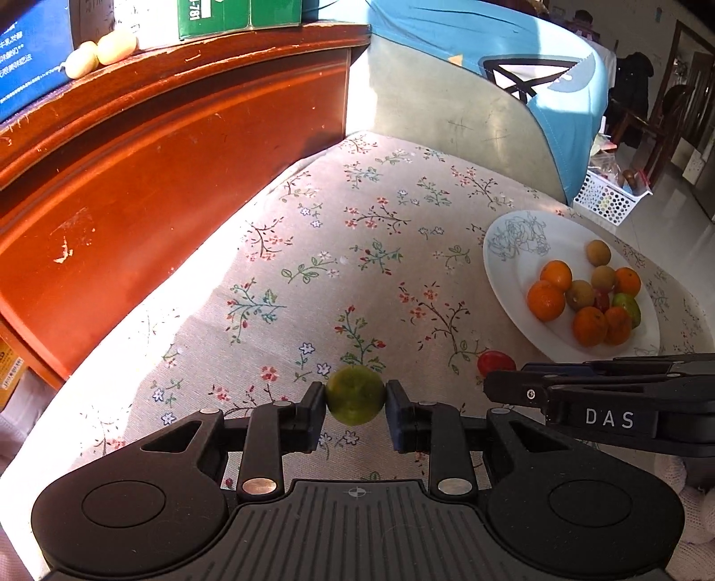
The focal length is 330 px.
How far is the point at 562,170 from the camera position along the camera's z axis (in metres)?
0.319

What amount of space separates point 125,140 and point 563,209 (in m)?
0.437

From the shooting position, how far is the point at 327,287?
248 millimetres

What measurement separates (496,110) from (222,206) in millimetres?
319

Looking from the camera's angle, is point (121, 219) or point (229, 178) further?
point (229, 178)

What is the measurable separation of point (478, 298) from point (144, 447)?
240 mm

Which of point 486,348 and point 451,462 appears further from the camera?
point 486,348

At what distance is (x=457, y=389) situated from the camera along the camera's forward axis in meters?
0.202

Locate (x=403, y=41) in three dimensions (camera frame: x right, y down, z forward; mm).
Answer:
(54, -321, 303)

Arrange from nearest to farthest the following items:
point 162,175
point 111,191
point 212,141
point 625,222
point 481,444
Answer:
point 481,444 → point 111,191 → point 162,175 → point 212,141 → point 625,222

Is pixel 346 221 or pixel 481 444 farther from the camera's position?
pixel 346 221

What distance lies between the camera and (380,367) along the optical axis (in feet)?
0.688

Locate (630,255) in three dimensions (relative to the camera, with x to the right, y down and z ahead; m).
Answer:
(0.338, -0.066, 0.309)

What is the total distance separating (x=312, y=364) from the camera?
0.678 feet

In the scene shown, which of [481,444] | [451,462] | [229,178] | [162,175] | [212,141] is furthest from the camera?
[229,178]

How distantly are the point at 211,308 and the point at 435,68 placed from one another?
14.04 inches

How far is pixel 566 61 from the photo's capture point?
0.231m

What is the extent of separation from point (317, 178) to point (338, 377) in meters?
0.255

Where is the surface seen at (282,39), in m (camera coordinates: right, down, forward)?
(-0.064, -0.224, 0.206)

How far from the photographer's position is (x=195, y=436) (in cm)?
7.7

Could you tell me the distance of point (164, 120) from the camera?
6.96 inches

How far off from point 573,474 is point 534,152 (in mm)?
386

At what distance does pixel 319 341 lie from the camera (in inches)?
8.56
